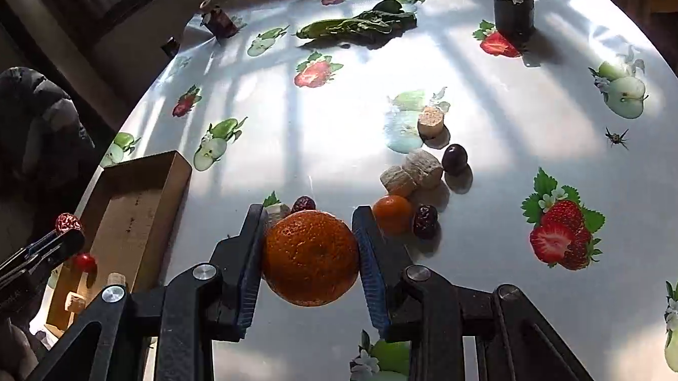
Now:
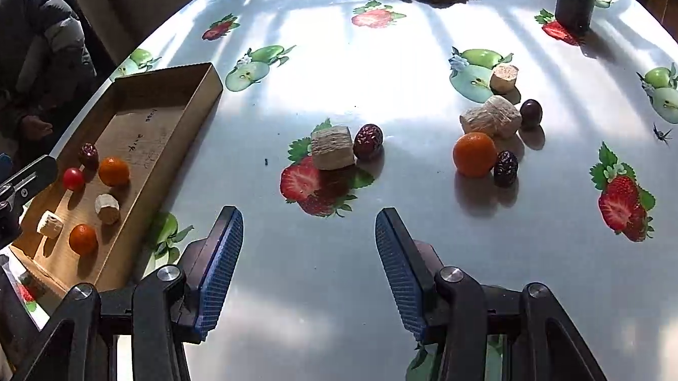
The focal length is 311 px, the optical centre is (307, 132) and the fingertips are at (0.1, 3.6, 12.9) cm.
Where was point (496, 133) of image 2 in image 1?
[416, 189]
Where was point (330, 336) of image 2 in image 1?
[286, 374]
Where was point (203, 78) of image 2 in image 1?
[171, 166]
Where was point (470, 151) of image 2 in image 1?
[384, 215]
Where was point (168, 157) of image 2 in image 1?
[157, 237]
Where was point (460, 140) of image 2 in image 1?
[375, 205]
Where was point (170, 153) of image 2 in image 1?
[157, 233]
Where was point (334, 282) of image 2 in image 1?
[290, 332]
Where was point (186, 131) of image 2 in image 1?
[168, 213]
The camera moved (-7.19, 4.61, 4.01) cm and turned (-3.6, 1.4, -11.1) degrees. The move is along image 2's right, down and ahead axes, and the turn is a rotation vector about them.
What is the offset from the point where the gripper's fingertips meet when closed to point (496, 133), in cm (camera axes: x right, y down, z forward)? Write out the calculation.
Same point in image 1: (416, 189)
Lens distortion: too large to triangulate
Depth ~ 21.3 cm
Right of the camera ~ 15.0 cm
Down from the camera ~ 0.1 cm
Offset = (right, down, depth) - fingertips = (15.0, 0.1, 21.3) - (0.1, 3.6, 12.9) = (14.9, -3.5, 8.4) cm
Between the fingers? no
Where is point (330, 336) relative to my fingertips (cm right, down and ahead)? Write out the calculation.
Same point in image 1: (286, 374)
Lens distortion: too large to triangulate
Depth ~ 16.0 cm
Right of the camera ~ 1.4 cm
Down from the camera ~ 12.5 cm
Offset = (right, down, depth) - fingertips = (1.4, 12.5, 16.0) - (0.1, 3.6, 12.9) = (1.3, 8.9, 3.1) cm
Between the fingers? no
